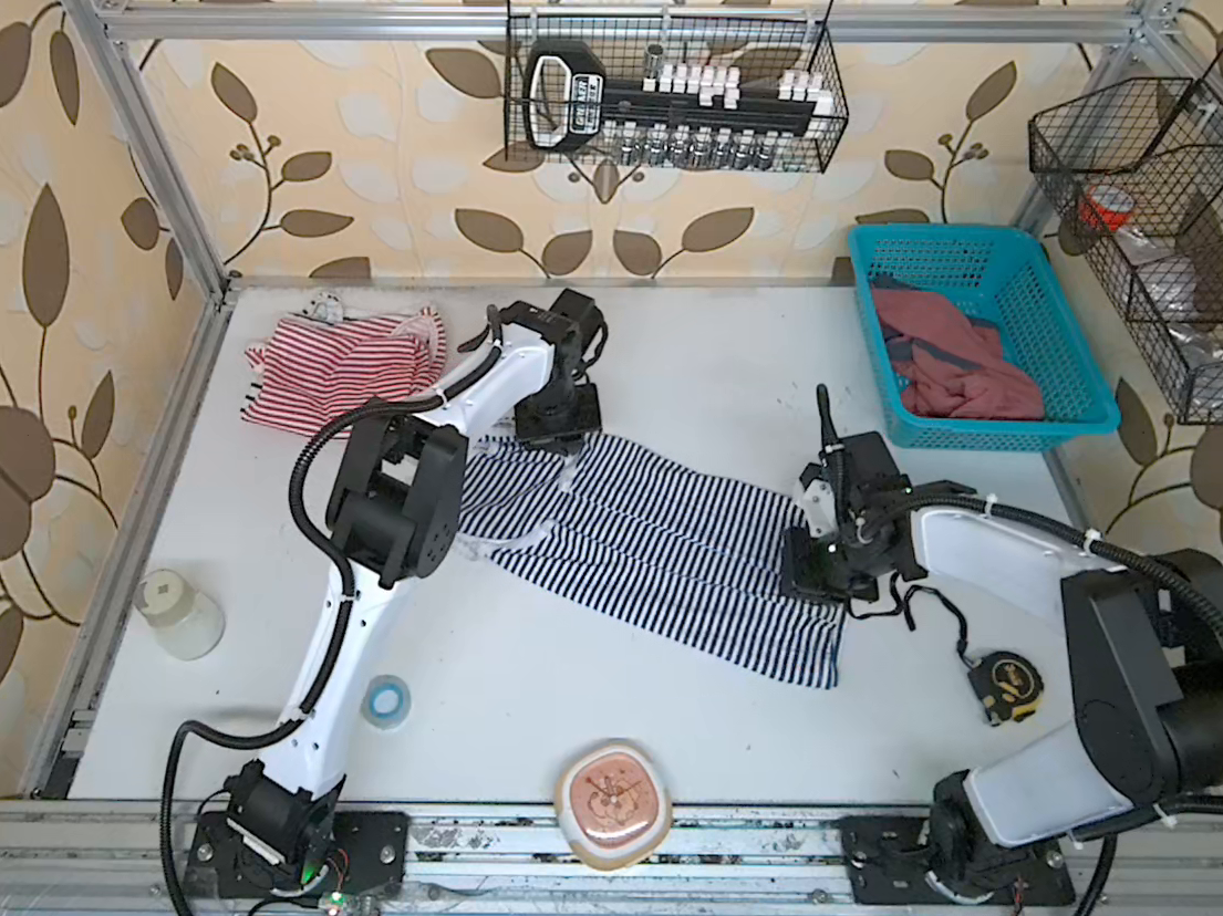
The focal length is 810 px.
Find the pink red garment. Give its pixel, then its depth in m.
(935, 385), 1.058 m
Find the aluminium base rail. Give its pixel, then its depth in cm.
(732, 892), 74.6 cm
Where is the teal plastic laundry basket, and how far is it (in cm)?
(982, 344), 113.3 cm
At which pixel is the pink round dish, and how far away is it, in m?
(614, 805), 0.761 m
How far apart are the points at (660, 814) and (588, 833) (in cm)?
6.8
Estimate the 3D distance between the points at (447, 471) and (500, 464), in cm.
39.9
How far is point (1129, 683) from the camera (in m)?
0.46
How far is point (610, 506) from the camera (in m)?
0.99
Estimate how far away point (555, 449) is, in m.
0.95
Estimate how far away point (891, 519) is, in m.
0.68
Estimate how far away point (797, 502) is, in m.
0.90
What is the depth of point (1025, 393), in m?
1.05
